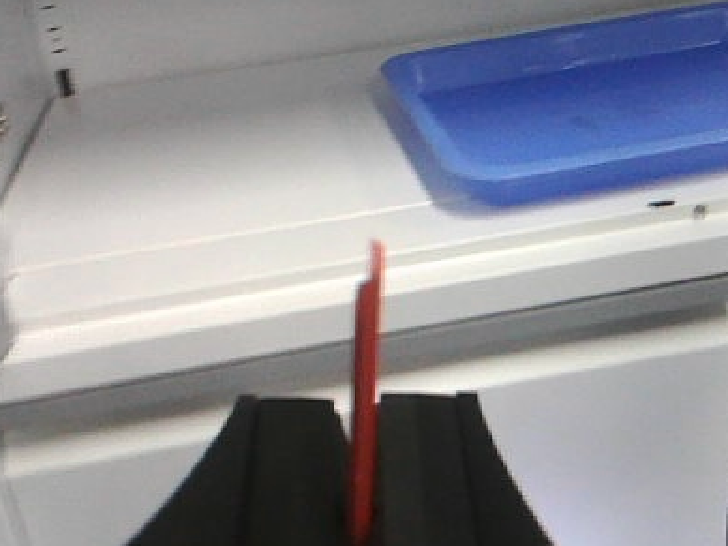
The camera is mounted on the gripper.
Camera-to-point at (227, 145) range? Answer in m. A rough figure will do.

About 0.69 m

Camera-to-point at (55, 40) range? Answer in m. A rough figure will do.

About 0.83 m

Camera-to-point at (481, 468) range? Answer in m. A rough figure will do.

About 0.10 m

Camera-to-point at (104, 244) range? Answer in m. A rough figure will do.

About 0.57 m

